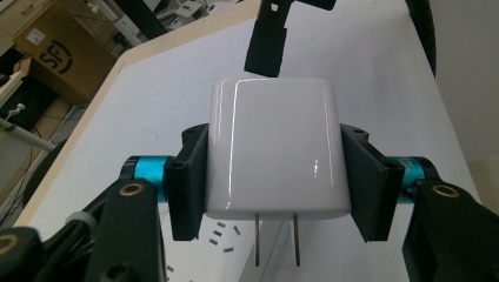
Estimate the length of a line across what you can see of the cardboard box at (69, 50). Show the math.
Actual span ≈ 56.1 cm
Edges: (40, 80), (87, 33)
Apparent span = √((87 − 40)² + (80 − 33)²) = 66 px
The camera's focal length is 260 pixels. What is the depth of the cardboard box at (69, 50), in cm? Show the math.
Depth = focal length × actual span / apparent span = 260 × 56.1 / 66 = 221.0 cm
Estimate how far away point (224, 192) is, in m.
0.08
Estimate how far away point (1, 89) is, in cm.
113.5
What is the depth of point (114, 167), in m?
0.34
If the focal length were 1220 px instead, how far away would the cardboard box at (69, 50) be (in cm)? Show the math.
Depth = focal length × actual span / apparent span = 1220 × 56.1 / 66 = 1037.0 cm
